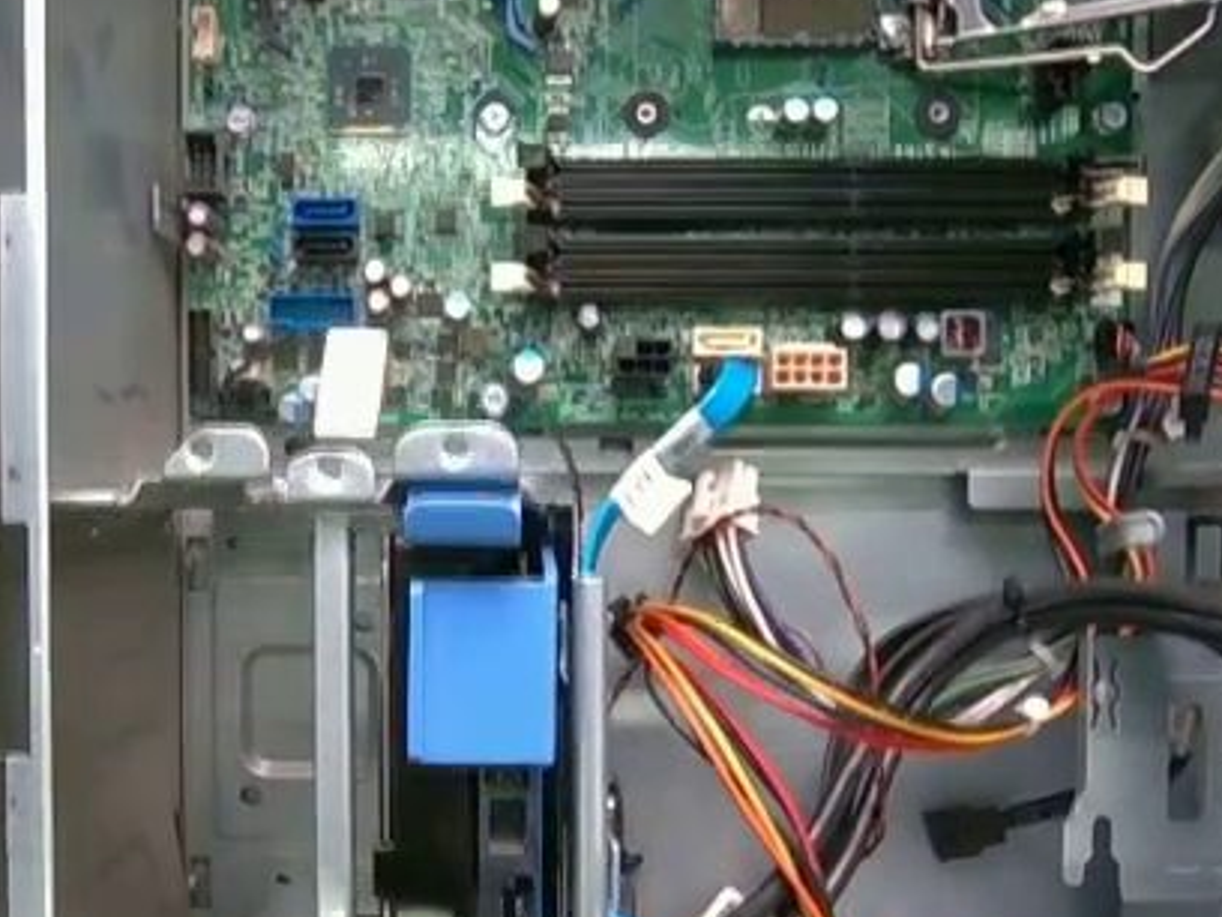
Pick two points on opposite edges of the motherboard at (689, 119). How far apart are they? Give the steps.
True size ~ 24.1 cm
Endpoints: (190, 119), (1130, 119)
Size in the image = 1130 - 190 = 940 px
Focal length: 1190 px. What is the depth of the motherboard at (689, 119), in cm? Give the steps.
Depth = focal length * true size / size in the image = 1190 * 24.1 / 940 = 30.5 cm
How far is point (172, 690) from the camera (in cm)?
31.5
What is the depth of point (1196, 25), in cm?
28.0
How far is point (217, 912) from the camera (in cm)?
32.5
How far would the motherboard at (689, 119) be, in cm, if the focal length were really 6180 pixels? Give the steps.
Depth = focal length * true size / size in the image = 6180 * 24.1 / 940 = 158.4 cm
